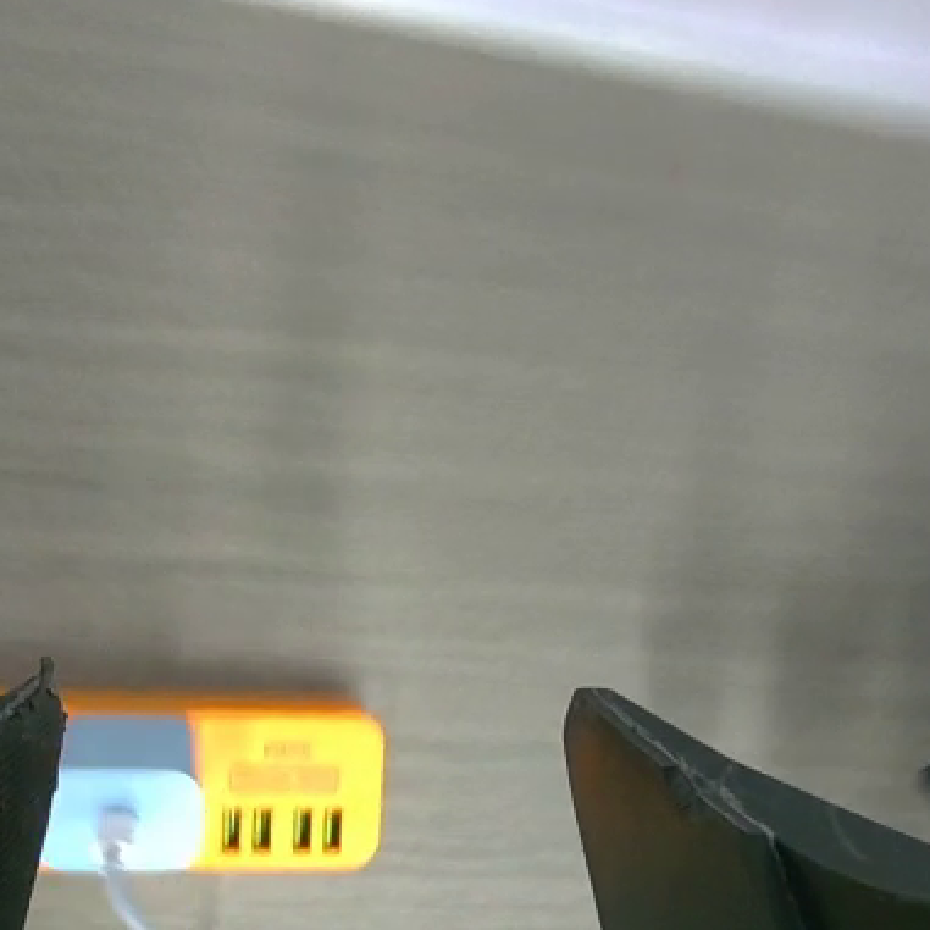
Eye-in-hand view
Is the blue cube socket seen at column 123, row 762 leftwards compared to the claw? Yes
